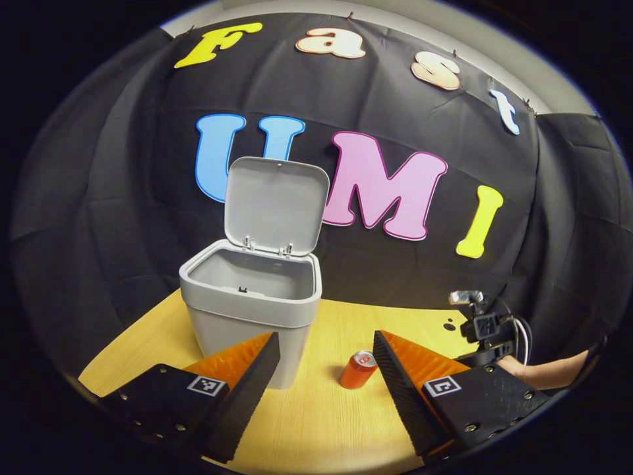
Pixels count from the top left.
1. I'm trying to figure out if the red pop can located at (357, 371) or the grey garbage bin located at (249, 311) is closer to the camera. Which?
the grey garbage bin
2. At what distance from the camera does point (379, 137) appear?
0.536 m
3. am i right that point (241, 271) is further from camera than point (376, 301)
no
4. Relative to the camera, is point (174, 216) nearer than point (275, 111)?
no
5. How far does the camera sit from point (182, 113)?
0.479 m
